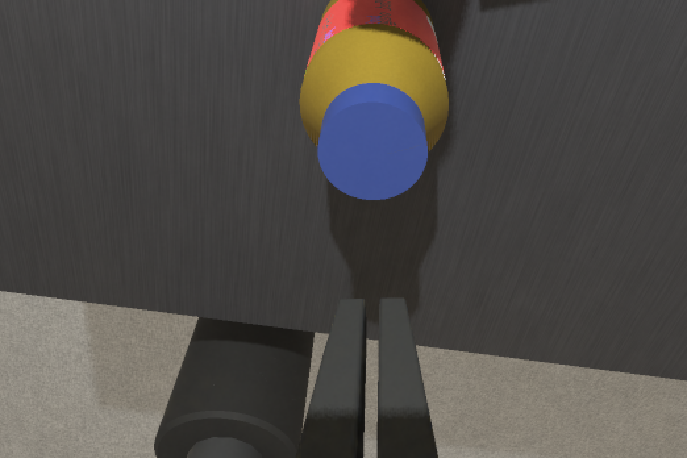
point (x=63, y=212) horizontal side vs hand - left
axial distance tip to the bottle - 7.0cm
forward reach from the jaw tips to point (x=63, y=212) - 16.6cm
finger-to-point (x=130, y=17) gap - 19.0cm
